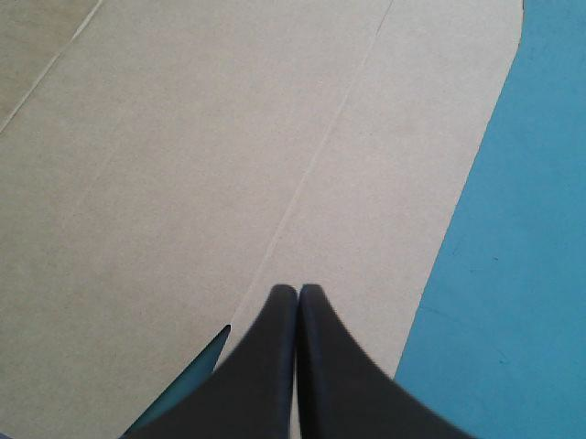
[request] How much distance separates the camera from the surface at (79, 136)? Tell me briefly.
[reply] Along the camera's viewing axis, the surface at (79, 136) is 29.5 centimeters out.
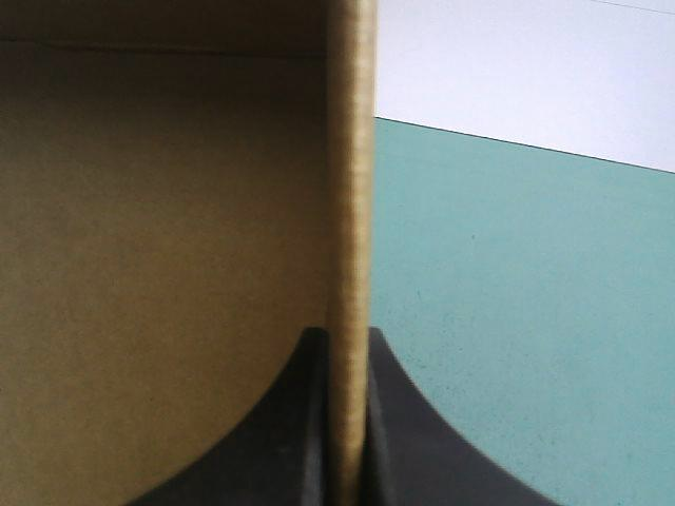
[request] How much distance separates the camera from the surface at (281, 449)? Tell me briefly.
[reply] Along the camera's viewing axis, the surface at (281, 449) is 7.2 centimeters out.
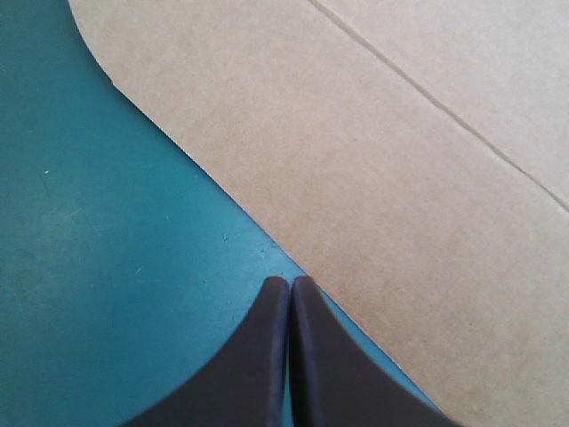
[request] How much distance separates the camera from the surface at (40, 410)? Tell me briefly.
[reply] Along the camera's viewing axis, the surface at (40, 410) is 21.0 centimeters out.
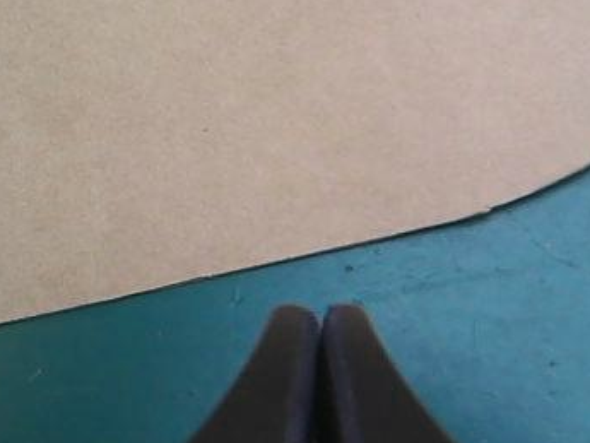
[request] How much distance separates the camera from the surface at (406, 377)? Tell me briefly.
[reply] Along the camera's viewing axis, the surface at (406, 377) is 19.5 centimeters out.
